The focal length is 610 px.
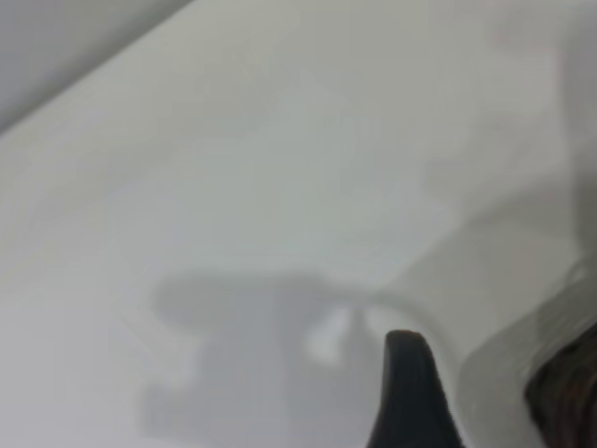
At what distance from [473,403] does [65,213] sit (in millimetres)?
265

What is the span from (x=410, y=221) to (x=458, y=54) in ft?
0.368

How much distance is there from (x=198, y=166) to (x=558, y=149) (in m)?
0.221

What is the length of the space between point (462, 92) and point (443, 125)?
0.98 inches

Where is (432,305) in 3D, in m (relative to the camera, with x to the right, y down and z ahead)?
(0.080, 0.049, 0.363)

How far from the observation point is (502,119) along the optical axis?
382 millimetres

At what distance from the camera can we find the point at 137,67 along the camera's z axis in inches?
15.31

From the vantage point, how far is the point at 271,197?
374 mm

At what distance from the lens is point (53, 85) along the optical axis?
0.392 m

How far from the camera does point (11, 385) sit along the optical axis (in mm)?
350

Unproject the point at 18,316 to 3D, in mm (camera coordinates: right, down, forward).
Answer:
(-161, 54, 358)

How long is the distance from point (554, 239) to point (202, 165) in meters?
0.218

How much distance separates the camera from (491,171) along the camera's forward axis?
0.376 metres

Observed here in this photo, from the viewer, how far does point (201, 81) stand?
387mm

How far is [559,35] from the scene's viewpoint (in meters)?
0.392

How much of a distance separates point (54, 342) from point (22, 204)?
0.085 metres

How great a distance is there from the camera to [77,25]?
38.1 cm

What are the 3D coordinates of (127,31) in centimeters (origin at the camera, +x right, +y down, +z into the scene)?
(-10.9, -12.2, 39.7)
